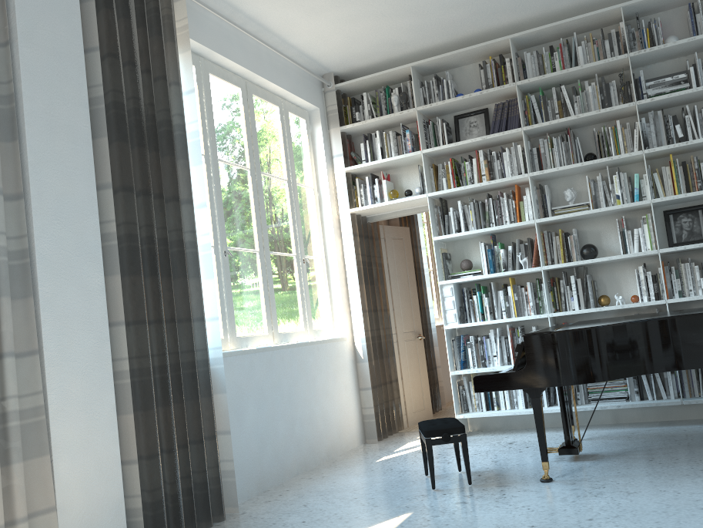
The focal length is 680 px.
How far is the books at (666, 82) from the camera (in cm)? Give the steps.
Opposite edges: (646, 84), (688, 77)
True size ≈ 32.1 cm
Size in pixels = √((688 - 646)² + (84 - 77)²) = 43 px
Distance = focal length · true size / size in pixels = 680 · 32.1 / 43 = 507.6 cm
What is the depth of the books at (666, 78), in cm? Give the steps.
Opposite edges: (644, 86), (688, 77)
True size ≈ 33.8 cm
Size in pixels = √((688 - 644)² + (86 - 77)²) = 45 px
Distance = focal length · true size / size in pixels = 680 · 33.8 / 45 = 510.8 cm
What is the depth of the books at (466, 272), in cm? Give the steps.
Opposite edges: (450, 274), (482, 272)
True size ≈ 27.0 cm
Size in pixels = √((482 - 450)² + (274 - 272)²) = 32 px
Distance = focal length · true size / size in pixels = 680 · 27.0 / 32 = 573.8 cm
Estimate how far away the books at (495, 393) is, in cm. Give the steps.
Opposite edges: (495, 370), (496, 411)
True size ≈ 33.9 cm
Size in pixels = √((496 - 495)² + (411 - 370)²) = 41 px
Distance = focal length · true size / size in pixels = 680 · 33.9 / 41 = 562.2 cm
